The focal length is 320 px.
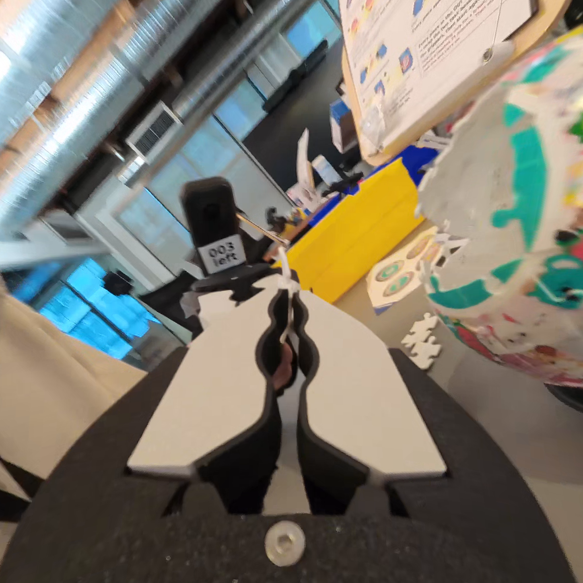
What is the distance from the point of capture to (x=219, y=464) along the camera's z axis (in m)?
0.06

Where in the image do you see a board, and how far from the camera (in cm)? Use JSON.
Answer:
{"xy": [438, 16], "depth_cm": 44.2}

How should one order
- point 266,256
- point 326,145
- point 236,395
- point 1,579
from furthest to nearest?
point 326,145 > point 266,256 > point 236,395 > point 1,579

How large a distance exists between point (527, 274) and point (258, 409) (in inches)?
3.40

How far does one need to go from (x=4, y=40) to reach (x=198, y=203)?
3095 mm

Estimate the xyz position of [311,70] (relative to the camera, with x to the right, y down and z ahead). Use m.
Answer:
(0.216, -2.340, 3.716)

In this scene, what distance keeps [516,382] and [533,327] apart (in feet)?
0.32

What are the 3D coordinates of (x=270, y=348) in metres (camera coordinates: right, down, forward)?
(-0.006, 0.018, 0.098)

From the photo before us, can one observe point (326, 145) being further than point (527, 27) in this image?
Yes

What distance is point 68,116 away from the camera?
3068 mm

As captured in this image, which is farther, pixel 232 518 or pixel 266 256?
pixel 266 256

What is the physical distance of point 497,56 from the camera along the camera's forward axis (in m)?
0.38

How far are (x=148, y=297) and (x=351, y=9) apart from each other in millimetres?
1150

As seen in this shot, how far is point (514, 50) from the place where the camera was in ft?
1.23

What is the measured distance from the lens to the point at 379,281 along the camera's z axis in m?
0.47

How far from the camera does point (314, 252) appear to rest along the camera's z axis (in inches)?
20.74

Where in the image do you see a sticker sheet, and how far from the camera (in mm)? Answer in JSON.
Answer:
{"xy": [400, 271], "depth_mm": 439}

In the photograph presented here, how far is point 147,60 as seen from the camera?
3094 mm

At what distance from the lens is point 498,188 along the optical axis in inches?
4.01

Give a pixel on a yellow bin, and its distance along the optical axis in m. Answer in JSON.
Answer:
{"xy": [355, 225], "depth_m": 0.529}
